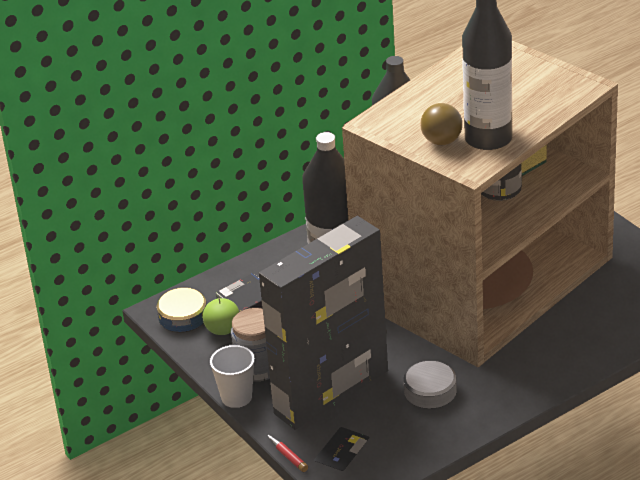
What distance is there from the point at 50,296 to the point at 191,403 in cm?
49.3

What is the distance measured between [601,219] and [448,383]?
1.471 feet

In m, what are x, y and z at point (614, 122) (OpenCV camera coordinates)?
(0.487, -0.194, 3.259)

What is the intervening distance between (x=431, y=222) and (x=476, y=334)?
0.678 ft

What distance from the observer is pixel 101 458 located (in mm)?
4017

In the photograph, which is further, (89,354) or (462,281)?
(89,354)

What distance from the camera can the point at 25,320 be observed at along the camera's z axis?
14.386 feet

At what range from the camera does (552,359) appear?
3.24m

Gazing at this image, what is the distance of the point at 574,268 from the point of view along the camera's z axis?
3397mm

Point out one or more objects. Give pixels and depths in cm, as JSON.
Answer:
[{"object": "card", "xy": [341, 448], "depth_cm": 310.2}, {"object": "can", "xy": [430, 384], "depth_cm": 315.6}]

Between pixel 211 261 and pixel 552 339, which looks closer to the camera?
pixel 552 339

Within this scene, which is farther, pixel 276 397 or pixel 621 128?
pixel 621 128

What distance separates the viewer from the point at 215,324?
10.848ft

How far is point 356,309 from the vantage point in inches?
122.47

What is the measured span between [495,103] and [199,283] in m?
0.70

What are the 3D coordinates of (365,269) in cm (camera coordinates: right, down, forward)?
(7.1, 4.6, 308.1)

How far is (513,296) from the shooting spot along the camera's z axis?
3325 mm

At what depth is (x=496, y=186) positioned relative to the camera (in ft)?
10.67
